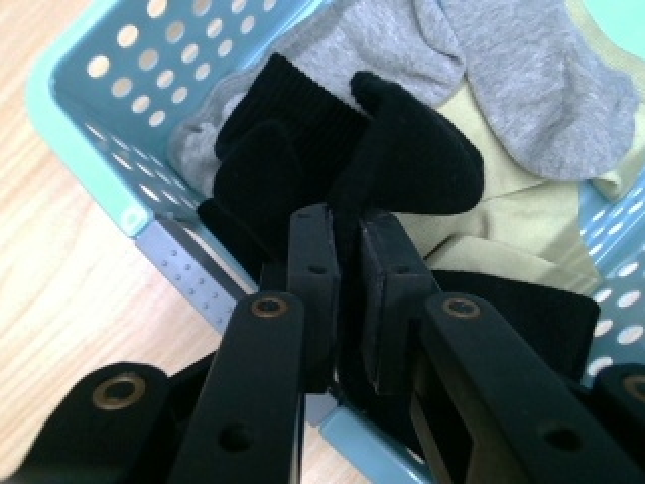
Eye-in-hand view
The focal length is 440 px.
* **deeper of the surface at (232, 404) and the pale yellow-green sock seen at (506, 220):** the pale yellow-green sock seen at (506, 220)
* **the surface at (359, 400) range from camera:** 4.6 inches
* **the surface at (138, 208) depth value:** 5.2 inches
* **dist the surface at (559, 130) to the pale yellow-green sock seen at (506, 220):** 1.7 inches
* **depth at the surface at (418, 232):** 8.0 inches
